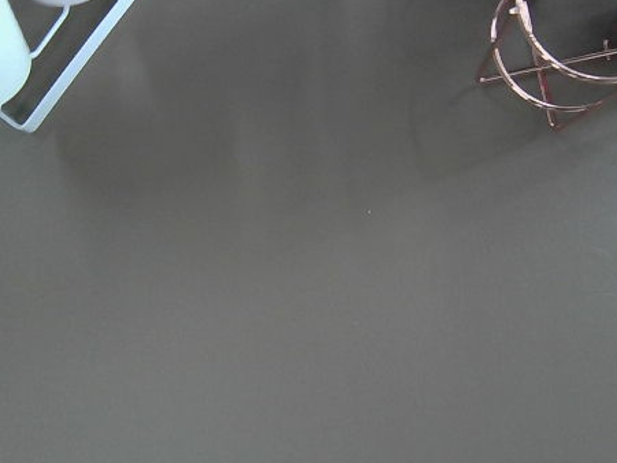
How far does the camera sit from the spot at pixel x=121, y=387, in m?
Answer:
approximately 0.408 metres
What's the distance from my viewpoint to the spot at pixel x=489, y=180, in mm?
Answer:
approximately 396 millimetres
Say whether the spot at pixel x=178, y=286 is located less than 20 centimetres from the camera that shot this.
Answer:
no
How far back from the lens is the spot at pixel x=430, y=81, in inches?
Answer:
approximately 15.7 inches
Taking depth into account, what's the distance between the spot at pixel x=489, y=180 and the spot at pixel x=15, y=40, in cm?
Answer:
approximately 27.9 centimetres
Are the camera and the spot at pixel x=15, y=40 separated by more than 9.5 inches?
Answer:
yes
